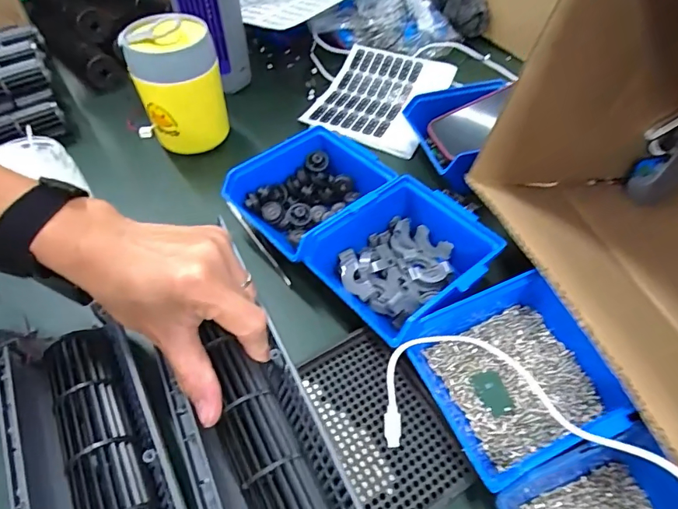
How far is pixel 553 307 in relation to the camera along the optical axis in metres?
0.357

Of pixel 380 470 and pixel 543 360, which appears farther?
pixel 543 360

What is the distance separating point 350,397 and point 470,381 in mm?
95

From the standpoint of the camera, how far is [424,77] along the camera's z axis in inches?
24.71

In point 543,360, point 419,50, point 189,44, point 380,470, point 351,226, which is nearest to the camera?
point 380,470

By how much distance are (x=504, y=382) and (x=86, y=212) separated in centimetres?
32.5

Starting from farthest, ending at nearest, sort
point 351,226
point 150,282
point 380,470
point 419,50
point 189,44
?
point 419,50
point 189,44
point 351,226
point 380,470
point 150,282

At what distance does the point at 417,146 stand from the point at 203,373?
39.3 cm

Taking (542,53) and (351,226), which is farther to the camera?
(351,226)

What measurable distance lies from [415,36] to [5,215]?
0.603 meters

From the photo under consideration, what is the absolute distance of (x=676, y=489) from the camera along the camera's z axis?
297mm

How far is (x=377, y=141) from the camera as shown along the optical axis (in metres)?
0.553

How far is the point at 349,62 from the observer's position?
667 mm

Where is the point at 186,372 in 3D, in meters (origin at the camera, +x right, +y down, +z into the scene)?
(-0.095, 0.074, 0.271)

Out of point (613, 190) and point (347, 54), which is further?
point (347, 54)

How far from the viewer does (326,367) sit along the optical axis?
13.77 inches

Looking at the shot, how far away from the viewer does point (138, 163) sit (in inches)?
21.84

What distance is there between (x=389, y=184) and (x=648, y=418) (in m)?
0.261

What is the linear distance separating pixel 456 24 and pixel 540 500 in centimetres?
67.3

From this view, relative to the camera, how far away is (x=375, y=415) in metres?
0.326

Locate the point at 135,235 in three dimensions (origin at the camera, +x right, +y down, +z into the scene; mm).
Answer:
(-134, -13, 287)

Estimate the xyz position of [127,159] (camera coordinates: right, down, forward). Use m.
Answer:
(-0.272, -0.123, 0.560)

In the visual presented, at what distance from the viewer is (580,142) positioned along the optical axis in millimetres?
402
